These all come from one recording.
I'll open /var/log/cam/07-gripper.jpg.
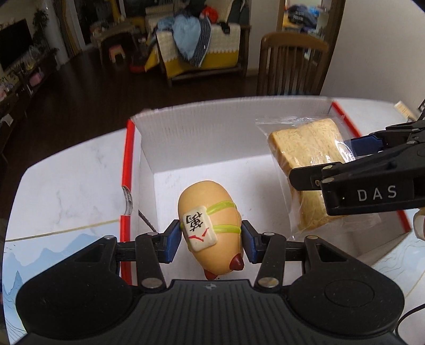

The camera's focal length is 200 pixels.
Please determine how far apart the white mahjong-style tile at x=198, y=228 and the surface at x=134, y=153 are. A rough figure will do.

Looks like 12 centimeters.

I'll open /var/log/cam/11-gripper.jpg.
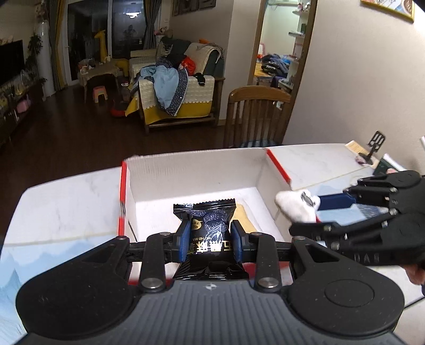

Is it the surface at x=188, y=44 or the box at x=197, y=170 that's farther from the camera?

The surface at x=188, y=44 is the more distant one.

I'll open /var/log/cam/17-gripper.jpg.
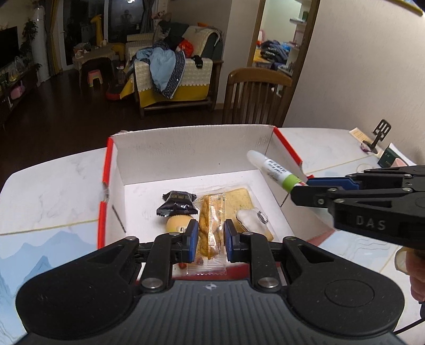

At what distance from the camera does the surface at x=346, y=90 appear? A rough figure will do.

About 73 centimeters from the camera.

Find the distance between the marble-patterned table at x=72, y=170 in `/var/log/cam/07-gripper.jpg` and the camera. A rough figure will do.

31 centimeters or so.

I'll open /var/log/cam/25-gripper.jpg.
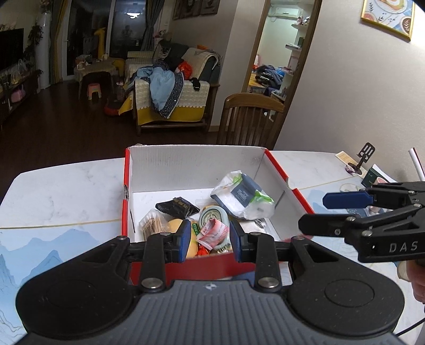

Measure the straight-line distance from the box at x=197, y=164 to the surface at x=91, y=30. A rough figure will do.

They're about 463 centimeters apart.

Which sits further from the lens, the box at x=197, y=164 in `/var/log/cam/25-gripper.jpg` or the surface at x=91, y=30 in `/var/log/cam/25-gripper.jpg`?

Looks like the surface at x=91, y=30 in `/var/log/cam/25-gripper.jpg`.

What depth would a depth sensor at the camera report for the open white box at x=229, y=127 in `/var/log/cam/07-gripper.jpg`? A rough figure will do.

Estimated at 26 centimeters.

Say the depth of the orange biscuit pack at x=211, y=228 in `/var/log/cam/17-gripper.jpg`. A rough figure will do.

Close to 15 centimeters.

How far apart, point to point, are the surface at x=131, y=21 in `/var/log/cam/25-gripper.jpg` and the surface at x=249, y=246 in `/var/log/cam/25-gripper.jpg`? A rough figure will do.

Looks like 483 centimeters.

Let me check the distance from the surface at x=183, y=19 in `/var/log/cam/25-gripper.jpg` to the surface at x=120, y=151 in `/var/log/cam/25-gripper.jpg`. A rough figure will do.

My estimate is 262 centimeters.

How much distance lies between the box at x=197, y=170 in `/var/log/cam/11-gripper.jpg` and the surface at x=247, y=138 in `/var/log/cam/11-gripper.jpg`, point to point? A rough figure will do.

About 88 centimeters.

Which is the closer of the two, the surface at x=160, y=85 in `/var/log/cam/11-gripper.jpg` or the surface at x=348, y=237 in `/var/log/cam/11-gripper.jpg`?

Should be the surface at x=348, y=237 in `/var/log/cam/11-gripper.jpg`.

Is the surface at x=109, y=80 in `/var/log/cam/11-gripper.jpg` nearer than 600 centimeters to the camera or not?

yes

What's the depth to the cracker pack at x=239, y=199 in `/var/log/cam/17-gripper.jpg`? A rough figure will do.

I'd say 32 centimeters.

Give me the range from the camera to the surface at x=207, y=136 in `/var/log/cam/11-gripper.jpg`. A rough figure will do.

Close to 195 centimeters.

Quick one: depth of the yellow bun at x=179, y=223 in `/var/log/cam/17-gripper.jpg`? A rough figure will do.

25 centimeters from the camera.

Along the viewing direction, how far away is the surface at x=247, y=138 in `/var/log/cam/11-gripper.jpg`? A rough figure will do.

Close to 119 centimeters.

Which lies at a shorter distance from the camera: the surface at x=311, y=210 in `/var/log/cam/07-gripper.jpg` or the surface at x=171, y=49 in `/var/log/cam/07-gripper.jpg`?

That's the surface at x=311, y=210 in `/var/log/cam/07-gripper.jpg`.

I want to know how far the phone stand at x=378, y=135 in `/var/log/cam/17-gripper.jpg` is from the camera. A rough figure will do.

Approximately 56 centimeters.

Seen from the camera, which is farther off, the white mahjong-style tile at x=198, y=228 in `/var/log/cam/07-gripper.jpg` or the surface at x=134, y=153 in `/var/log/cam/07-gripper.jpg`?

the surface at x=134, y=153 in `/var/log/cam/07-gripper.jpg`

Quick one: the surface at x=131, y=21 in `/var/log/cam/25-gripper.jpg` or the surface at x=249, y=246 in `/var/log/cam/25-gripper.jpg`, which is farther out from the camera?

The surface at x=131, y=21 in `/var/log/cam/25-gripper.jpg` is more distant.

